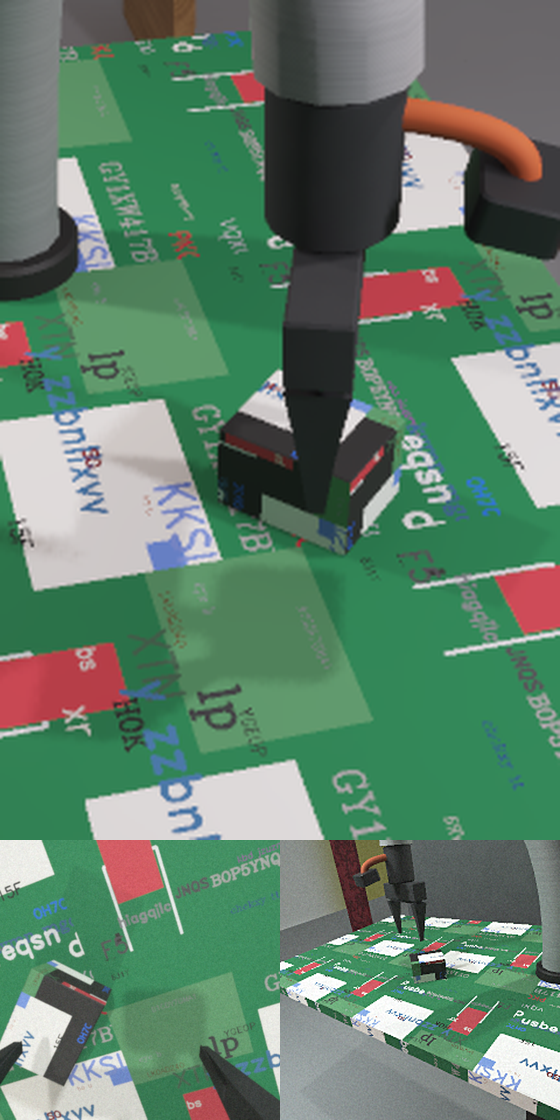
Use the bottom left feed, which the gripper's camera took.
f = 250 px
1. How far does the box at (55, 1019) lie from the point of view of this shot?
17.4 centimeters
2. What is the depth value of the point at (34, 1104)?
24.5 centimeters
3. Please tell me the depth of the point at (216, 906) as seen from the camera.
20.7 centimeters
